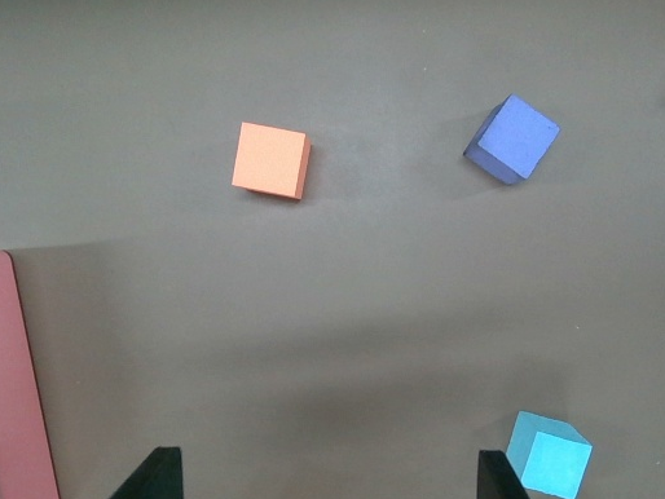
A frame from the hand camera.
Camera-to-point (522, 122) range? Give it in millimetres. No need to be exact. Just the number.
463
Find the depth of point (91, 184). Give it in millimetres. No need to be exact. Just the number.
541
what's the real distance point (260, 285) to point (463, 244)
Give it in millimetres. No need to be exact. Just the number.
221
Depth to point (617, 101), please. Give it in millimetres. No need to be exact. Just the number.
518
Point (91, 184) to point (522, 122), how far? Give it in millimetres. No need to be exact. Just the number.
439
